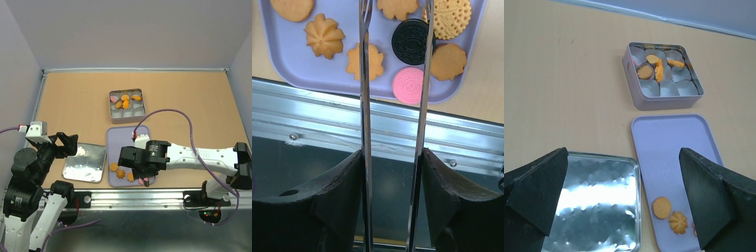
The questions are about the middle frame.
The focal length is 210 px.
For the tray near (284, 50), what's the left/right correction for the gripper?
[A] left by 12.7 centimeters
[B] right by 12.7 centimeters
A
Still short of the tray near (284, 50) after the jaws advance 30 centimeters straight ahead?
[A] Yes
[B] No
B
